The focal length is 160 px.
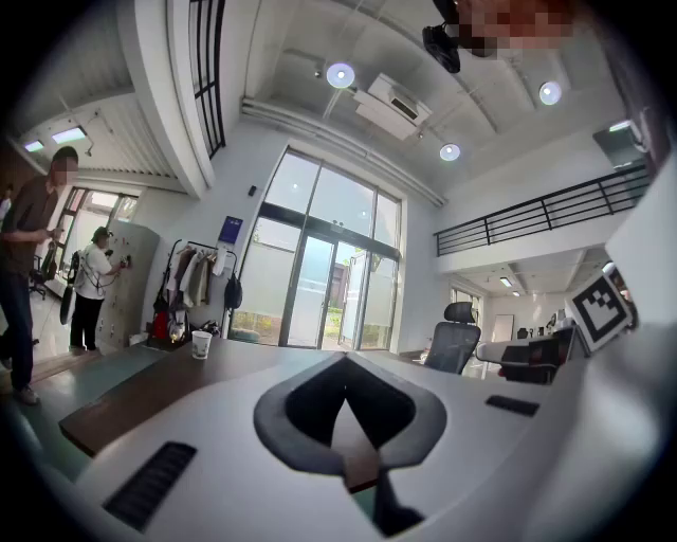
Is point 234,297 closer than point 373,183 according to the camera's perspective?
Yes

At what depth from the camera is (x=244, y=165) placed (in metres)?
2.431

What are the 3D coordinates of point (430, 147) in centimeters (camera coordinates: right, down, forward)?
(244.4, -342.1, 340.5)

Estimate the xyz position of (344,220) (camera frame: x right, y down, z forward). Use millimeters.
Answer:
(68, -1129, 3440)

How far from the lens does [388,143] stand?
3611 mm

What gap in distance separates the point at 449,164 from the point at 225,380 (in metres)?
5.972

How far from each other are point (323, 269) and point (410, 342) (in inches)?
103.29

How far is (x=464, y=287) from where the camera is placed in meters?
4.538

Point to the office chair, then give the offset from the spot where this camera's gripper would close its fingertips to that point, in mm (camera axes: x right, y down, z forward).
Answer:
(452, 341), offset (913, 528, 998)

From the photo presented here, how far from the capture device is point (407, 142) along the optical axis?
135.85 inches

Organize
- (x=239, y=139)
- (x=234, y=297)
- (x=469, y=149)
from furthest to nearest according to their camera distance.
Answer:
(x=469, y=149)
(x=239, y=139)
(x=234, y=297)

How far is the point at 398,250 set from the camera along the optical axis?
12.751 feet

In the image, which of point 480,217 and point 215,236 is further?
point 480,217

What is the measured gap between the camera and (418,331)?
3.501 meters

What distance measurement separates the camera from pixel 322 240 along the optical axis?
3.203 metres

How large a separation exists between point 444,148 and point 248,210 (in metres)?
4.490

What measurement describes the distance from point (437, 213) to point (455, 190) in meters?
0.906

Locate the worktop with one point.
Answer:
[127, 408]

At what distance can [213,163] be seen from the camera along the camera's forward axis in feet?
7.078
